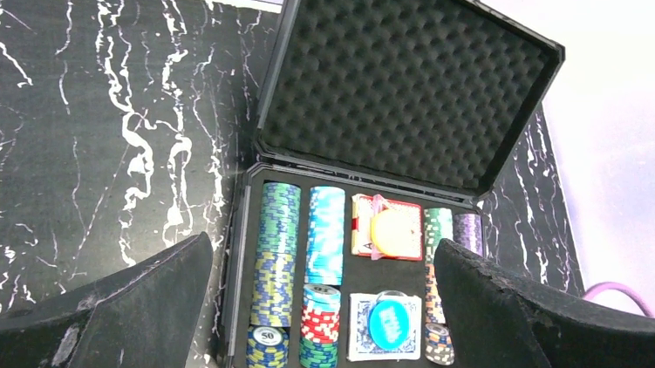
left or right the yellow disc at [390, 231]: right
